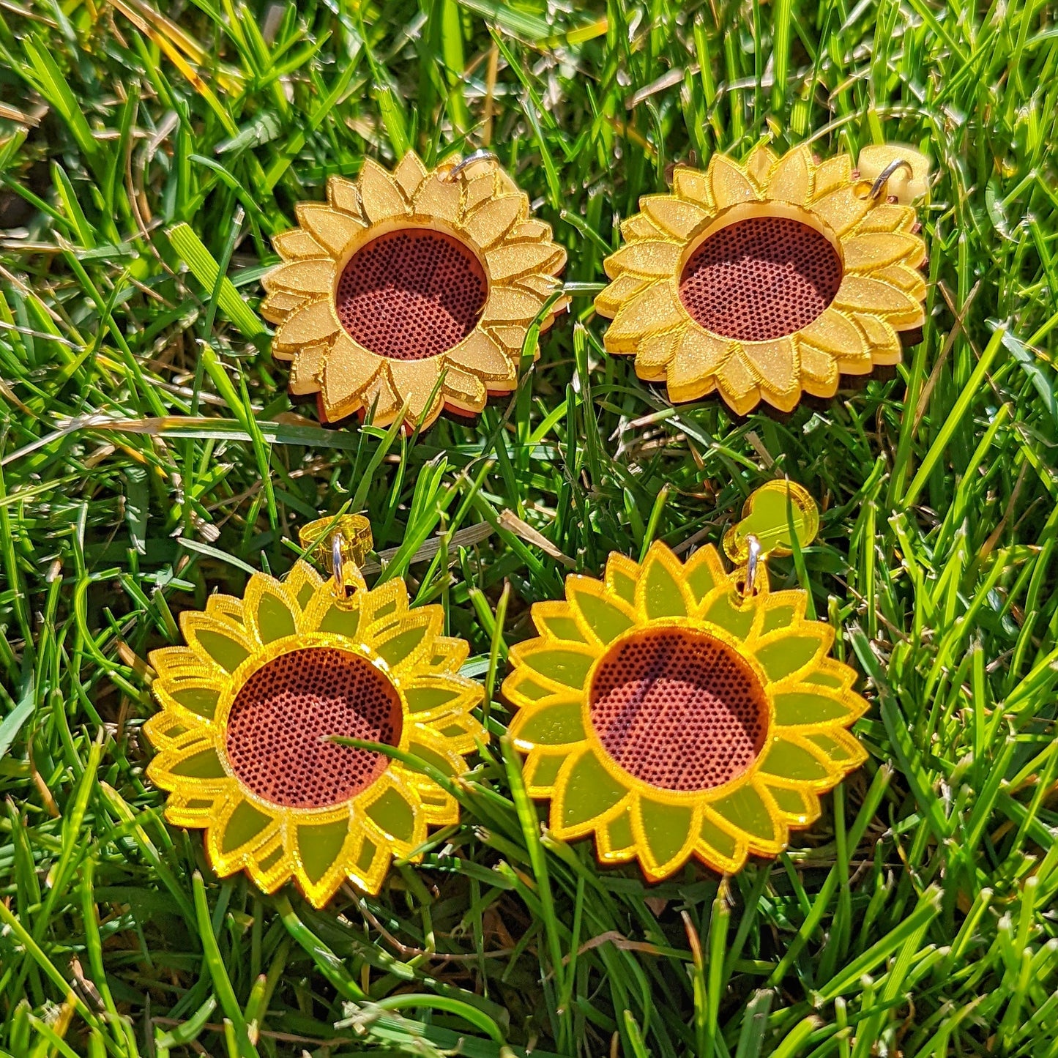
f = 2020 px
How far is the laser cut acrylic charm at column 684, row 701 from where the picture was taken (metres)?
It's 0.258 metres away.
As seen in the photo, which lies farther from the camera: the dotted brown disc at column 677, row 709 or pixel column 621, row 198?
My answer is pixel column 621, row 198.
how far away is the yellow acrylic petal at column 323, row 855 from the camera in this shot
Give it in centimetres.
25.2 centimetres or so.
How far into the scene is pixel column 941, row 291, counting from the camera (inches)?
11.2 inches.
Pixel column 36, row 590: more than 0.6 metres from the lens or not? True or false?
False
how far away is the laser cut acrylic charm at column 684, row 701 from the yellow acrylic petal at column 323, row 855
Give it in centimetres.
Estimated: 5.0 centimetres.
